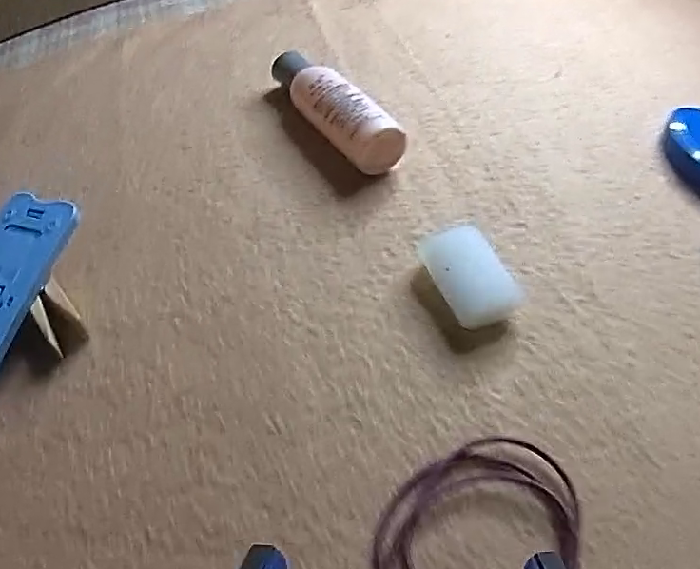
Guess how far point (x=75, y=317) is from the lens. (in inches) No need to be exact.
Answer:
6 inches
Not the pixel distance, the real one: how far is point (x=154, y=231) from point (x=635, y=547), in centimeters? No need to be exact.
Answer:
16 centimeters
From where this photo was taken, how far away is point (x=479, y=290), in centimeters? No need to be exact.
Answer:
15 centimeters
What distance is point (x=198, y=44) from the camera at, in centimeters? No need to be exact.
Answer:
24 centimeters
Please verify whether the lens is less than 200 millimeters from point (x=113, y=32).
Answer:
no
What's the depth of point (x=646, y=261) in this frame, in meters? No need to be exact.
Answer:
0.17 meters
